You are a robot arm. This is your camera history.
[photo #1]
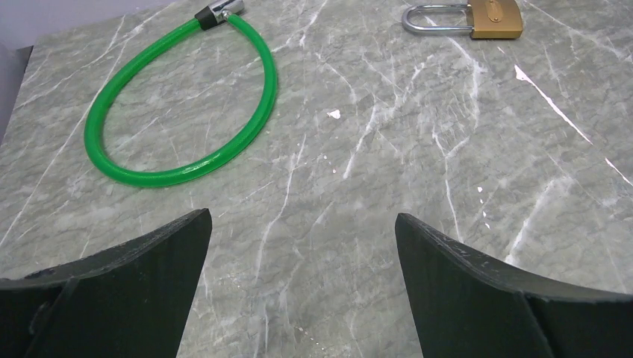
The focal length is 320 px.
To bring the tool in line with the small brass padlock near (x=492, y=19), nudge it right.
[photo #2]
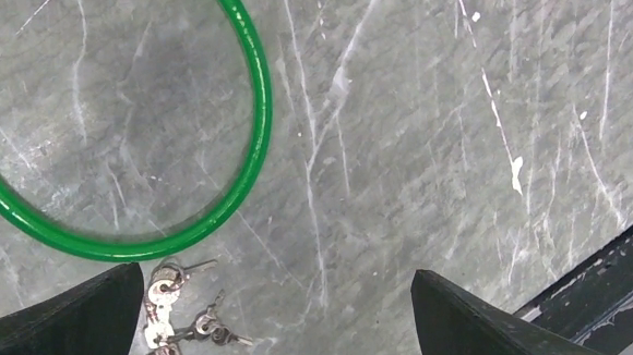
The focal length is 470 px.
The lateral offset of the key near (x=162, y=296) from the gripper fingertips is 8.3 cm left.
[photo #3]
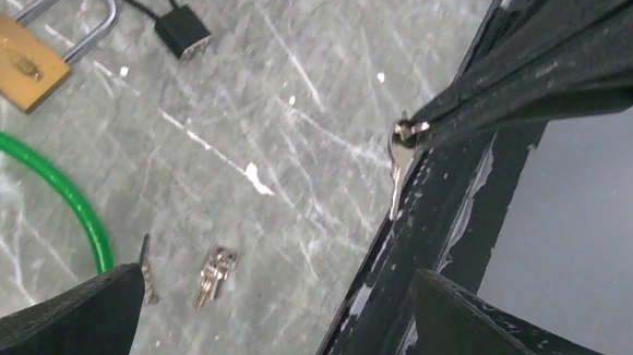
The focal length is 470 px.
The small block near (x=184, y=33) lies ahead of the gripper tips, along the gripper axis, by 26.8 cm.
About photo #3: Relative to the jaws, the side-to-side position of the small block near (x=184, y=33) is 8.5 cm left.
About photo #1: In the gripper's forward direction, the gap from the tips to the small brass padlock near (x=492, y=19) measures 24.9 cm.
